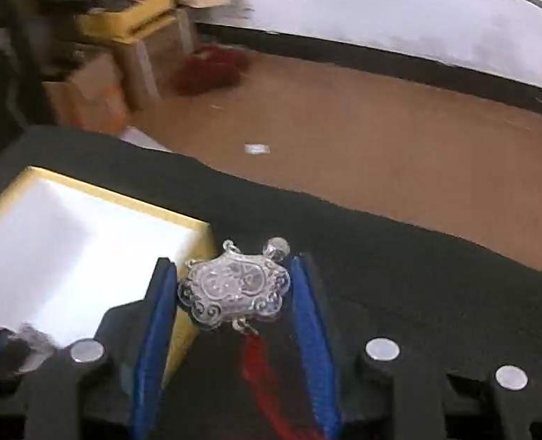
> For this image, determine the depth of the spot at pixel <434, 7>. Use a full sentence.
Along the camera's viewing axis, the spot at pixel <434, 7> is 4.2 feet out.
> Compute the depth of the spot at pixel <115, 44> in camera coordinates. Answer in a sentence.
The distance between the camera and the spot at pixel <115, 44> comes out to 4.2 feet.
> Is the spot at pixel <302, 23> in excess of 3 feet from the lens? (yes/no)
Yes.
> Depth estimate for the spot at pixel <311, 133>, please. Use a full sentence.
In camera coordinates, the spot at pixel <311, 133> has a depth of 4.4 feet.
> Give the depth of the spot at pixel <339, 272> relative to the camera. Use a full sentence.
The spot at pixel <339, 272> appears at a camera distance of 1.6 feet.
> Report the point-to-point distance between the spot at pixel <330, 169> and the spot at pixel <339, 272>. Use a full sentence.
The distance of the spot at pixel <330, 169> from the spot at pixel <339, 272> is about 2.6 feet.
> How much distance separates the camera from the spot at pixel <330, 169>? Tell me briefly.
The depth of the spot at pixel <330, 169> is 4.1 feet.
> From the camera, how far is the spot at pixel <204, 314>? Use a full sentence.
The spot at pixel <204, 314> lies at roughly 0.4 feet from the camera.
